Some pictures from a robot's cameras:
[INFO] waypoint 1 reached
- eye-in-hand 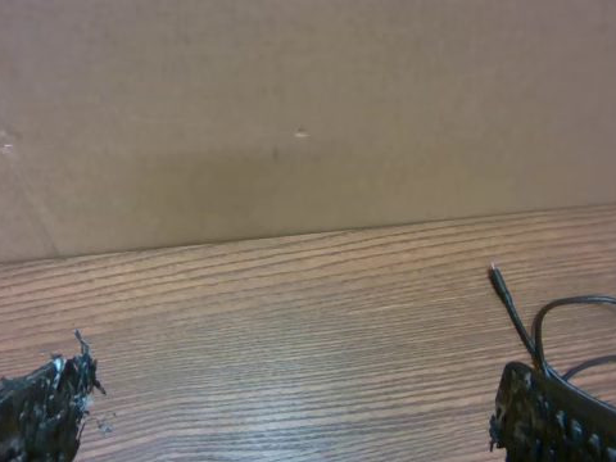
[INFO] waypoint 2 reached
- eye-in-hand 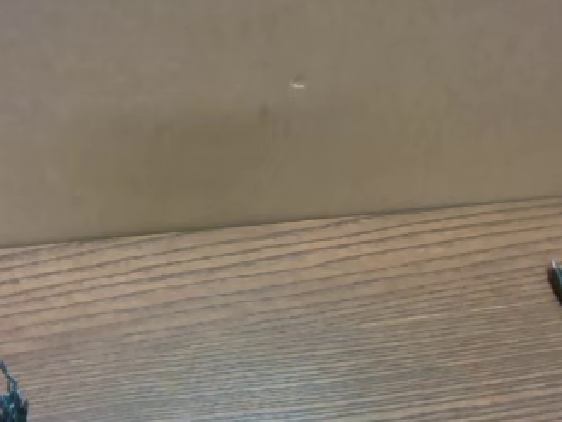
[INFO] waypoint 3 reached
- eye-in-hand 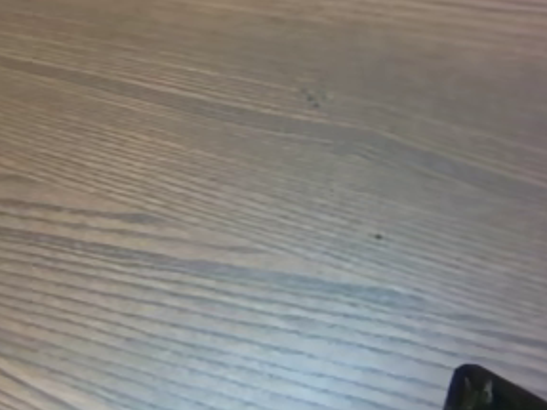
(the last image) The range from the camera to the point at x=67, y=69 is 454 millimetres.
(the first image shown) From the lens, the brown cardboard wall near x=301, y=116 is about 292 millimetres away.
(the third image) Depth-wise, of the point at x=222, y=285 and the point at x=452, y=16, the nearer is the point at x=222, y=285.
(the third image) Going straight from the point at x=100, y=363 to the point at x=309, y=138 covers 203 millimetres.
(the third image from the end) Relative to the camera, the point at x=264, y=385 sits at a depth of 296 millimetres.
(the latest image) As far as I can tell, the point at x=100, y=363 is 374 millimetres from the camera.
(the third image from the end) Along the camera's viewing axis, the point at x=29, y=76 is 230 millimetres out.
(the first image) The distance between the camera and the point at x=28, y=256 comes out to 336 millimetres.
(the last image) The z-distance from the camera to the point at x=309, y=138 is 435 millimetres.
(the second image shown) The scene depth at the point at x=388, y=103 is 322 millimetres.
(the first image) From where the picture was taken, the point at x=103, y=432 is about 267 millimetres away.
